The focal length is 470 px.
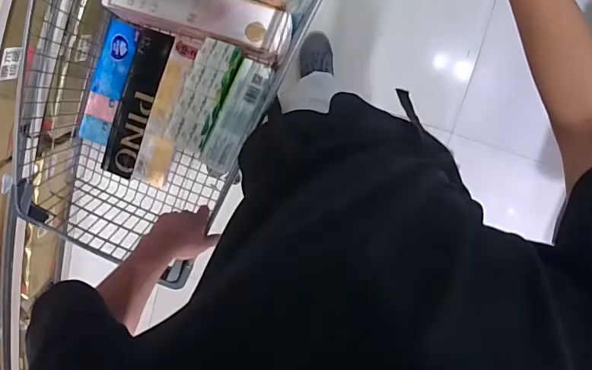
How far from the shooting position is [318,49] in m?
1.363

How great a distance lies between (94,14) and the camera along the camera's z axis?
1110 mm

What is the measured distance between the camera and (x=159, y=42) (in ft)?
2.981

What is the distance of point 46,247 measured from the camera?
4.358 ft

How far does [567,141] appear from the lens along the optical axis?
36.8cm

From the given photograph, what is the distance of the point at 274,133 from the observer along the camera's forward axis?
0.618m

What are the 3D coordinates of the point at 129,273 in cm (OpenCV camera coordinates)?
(-21.1, 12.1, 57.5)

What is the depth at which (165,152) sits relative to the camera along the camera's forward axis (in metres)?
0.948

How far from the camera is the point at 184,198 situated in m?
1.033

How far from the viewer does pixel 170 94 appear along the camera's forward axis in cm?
93.1
